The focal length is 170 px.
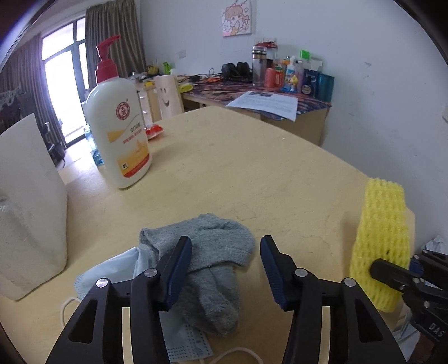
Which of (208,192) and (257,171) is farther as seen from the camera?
(257,171)

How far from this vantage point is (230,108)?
47.2 cm

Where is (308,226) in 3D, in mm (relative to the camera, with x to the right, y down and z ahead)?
(89, 33, 168)

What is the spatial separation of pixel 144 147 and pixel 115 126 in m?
0.06

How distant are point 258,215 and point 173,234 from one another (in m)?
0.09

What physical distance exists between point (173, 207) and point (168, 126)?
260mm

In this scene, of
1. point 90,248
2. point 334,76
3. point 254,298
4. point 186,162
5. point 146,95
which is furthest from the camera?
point 146,95

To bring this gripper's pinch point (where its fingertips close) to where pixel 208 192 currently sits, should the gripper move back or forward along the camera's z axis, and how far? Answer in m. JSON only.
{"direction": "forward", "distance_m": 0.077}

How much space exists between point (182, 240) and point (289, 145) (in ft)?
0.87

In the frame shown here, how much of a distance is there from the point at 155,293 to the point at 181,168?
0.20 meters

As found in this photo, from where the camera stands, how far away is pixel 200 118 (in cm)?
39.6

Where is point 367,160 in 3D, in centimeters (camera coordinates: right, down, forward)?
(73.8, -18.2, 65.6)

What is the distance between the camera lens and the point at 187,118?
40.4 centimetres

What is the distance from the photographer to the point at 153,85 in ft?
3.85

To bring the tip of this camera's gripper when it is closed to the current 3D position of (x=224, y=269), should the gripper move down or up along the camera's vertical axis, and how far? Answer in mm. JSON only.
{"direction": "down", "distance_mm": 21}

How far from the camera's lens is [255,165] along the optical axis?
246mm

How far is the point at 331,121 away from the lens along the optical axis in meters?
0.74

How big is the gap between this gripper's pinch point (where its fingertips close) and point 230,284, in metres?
0.04

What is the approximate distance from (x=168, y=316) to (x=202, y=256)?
52mm

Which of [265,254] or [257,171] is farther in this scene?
[257,171]

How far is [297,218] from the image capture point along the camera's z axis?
0.578 ft

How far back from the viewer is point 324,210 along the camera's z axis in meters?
0.18

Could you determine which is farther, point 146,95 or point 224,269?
point 146,95

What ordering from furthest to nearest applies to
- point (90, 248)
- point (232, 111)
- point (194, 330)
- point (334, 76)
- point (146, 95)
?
point (146, 95), point (334, 76), point (232, 111), point (90, 248), point (194, 330)

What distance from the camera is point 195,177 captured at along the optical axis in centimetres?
22.8

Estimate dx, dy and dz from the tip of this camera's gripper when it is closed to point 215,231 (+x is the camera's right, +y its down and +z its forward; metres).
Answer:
(-0.007, -0.005, 0.007)

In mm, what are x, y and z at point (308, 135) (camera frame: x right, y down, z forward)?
(362, -260, 662)
